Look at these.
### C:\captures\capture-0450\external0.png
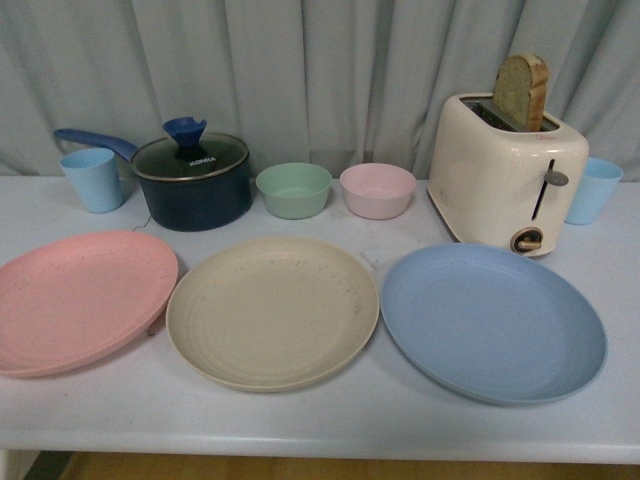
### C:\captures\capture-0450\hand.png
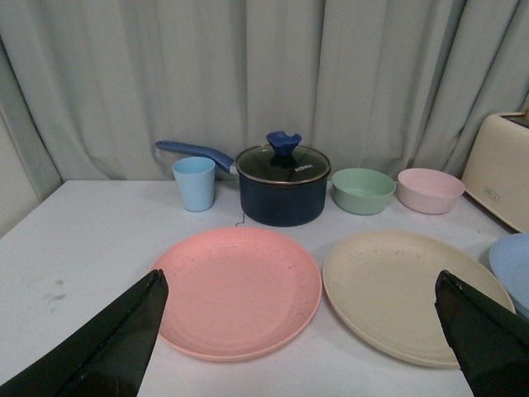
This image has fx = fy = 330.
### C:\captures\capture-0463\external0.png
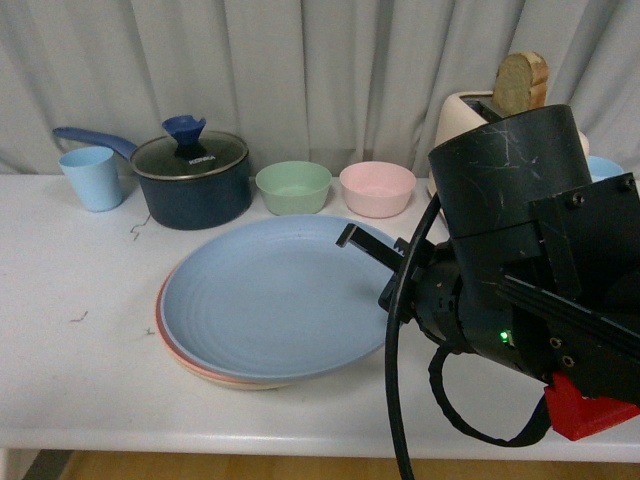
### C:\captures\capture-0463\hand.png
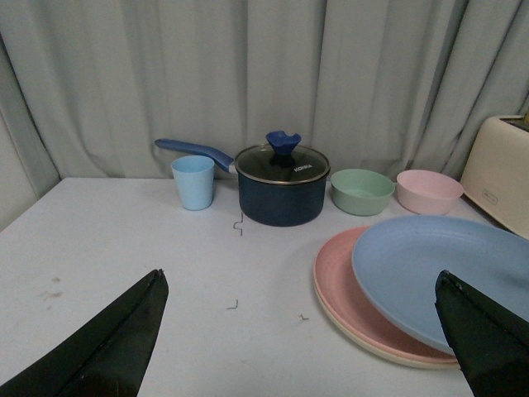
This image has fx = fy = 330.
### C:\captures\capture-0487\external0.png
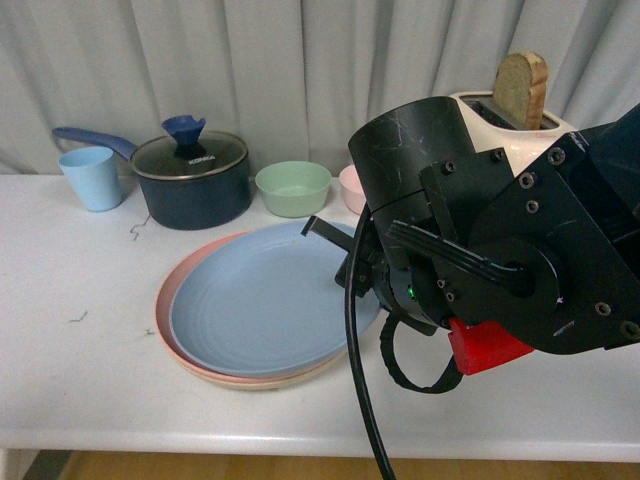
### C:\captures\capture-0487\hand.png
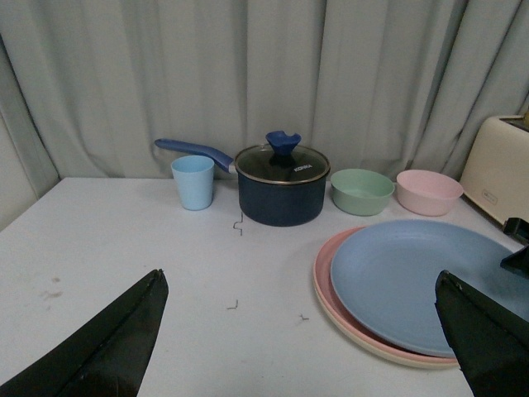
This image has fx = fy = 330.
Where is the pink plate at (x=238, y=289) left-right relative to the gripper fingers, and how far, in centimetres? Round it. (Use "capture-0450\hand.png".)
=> 4 cm left
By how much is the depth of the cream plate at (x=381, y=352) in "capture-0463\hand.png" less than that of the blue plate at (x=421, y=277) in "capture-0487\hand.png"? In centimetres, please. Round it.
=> 11 cm
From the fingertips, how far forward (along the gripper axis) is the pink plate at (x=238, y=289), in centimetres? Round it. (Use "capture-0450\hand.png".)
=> approx. 25 cm
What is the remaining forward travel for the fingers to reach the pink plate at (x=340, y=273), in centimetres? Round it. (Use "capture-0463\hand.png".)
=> approx. 27 cm
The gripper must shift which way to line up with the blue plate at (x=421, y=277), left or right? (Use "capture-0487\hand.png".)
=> right
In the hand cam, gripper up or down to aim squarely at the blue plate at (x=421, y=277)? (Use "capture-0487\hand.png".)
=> down
